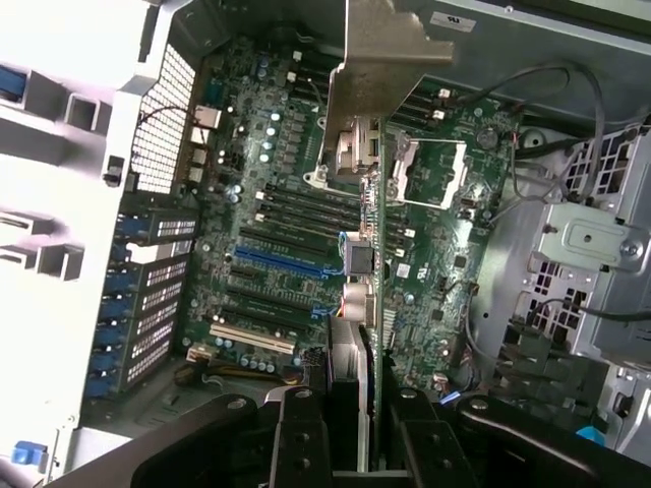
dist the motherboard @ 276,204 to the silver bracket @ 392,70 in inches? 12.3
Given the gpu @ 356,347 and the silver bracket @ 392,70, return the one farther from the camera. gpu
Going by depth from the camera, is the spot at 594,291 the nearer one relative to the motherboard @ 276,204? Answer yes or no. Yes.
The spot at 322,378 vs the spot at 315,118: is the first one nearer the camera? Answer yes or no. Yes.
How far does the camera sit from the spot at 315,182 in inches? 15.6
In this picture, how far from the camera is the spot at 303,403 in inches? 4.0
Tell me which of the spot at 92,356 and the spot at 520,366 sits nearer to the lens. spot at 92,356
